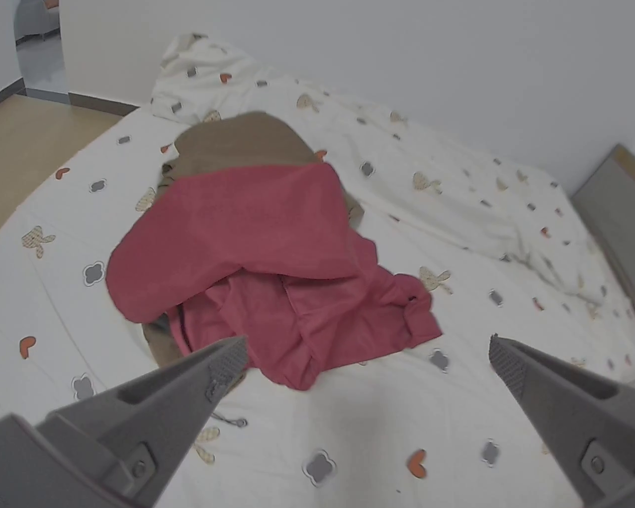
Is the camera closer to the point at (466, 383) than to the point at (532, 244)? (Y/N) Y
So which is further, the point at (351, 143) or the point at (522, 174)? point at (522, 174)
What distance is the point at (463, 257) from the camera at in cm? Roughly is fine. 57
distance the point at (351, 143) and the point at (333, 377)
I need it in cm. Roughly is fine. 58
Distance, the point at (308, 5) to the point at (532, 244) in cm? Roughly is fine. 105
